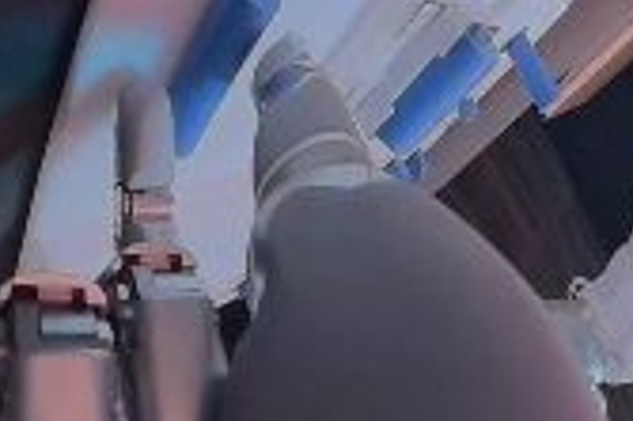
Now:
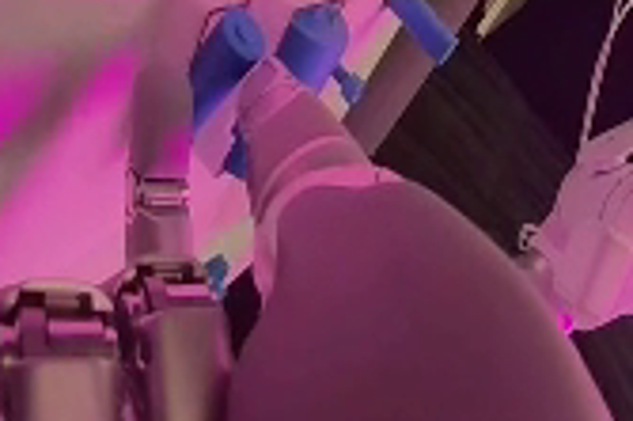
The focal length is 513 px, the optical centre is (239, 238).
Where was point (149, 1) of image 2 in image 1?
out of view
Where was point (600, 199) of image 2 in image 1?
out of view
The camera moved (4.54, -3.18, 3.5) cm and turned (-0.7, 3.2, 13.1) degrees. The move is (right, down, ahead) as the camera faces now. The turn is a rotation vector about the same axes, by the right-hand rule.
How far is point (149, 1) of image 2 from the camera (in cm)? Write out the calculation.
Same point in image 1: out of view, so can't triangulate
Depth by eye ~ 12.7 cm
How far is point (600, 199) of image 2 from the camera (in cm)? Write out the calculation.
Same point in image 1: out of view, so can't triangulate
Depth by eye ~ 31.6 cm
